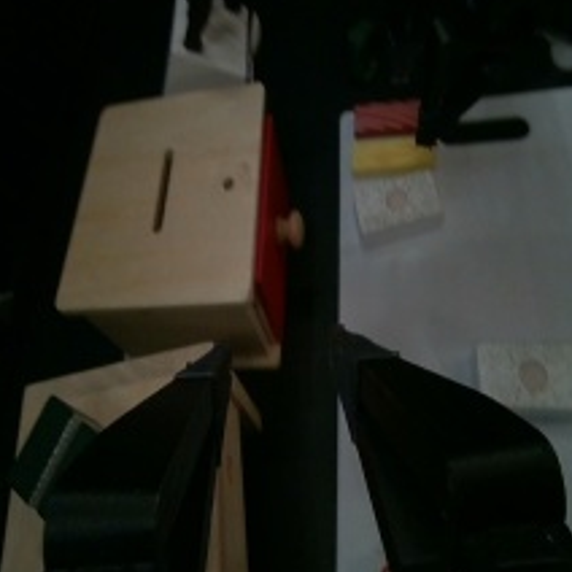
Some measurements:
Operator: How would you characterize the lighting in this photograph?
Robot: Dim and underexposed
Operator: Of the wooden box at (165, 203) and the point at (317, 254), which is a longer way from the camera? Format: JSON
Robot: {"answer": "point at (317, 254)"}
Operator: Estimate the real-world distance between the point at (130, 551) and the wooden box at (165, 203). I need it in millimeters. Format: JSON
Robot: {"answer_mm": 258}
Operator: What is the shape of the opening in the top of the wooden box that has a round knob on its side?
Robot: A long, narrow slot
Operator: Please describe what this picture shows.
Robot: Two dark gripper fingers extend over a dark surface holding a slotted wooden box with a red side, another wooden object, and a pale board with several small blocks on it.
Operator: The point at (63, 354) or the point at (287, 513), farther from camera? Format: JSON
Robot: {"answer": "point at (63, 354)"}
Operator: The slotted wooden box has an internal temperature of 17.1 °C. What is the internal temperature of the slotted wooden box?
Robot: 17.1 °C
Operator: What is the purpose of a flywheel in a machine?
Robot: A flywheel stores rotational energy and helps to keep the speed of a machine steady.
